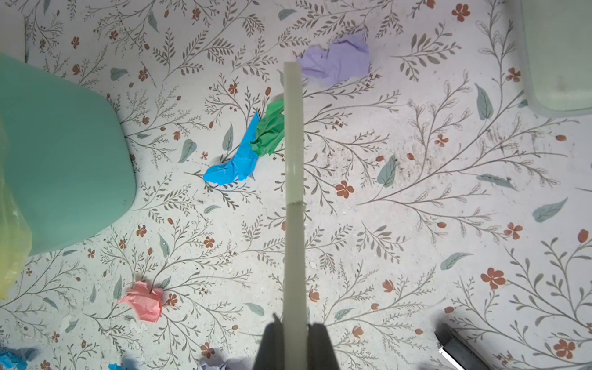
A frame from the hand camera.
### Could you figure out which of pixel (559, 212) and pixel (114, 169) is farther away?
When pixel (559, 212) and pixel (114, 169) are compared by camera distance, the farther is pixel (114, 169).

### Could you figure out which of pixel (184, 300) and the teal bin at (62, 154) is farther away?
When pixel (184, 300) and the teal bin at (62, 154) are compared by camera distance, the farther is pixel (184, 300).

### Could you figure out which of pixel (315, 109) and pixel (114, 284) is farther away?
When pixel (315, 109) and pixel (114, 284) are compared by camera distance, the farther is pixel (114, 284).

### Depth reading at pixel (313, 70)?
Relative to the camera, pixel (313, 70) sits at a depth of 33.3 cm.

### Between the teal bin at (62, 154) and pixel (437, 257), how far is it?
Pixel (437, 257) and the teal bin at (62, 154) sit about 39.4 cm from each other.

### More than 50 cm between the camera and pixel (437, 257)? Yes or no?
no

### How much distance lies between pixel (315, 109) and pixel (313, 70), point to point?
Measured in 3D, the distance from pixel (315, 109) to pixel (313, 70) is 4.2 cm.

